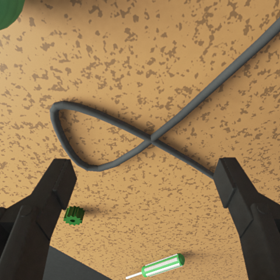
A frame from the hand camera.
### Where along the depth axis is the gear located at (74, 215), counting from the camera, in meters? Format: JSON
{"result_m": 0.201}

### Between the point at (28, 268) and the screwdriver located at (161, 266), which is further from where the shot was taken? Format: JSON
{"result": "screwdriver located at (161, 266)"}

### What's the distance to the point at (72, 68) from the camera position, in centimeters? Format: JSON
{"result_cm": 11.8}

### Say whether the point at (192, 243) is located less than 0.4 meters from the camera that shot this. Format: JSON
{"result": true}

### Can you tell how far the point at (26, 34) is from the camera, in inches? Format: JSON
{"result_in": 4.2}

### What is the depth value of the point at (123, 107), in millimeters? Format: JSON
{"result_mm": 134}

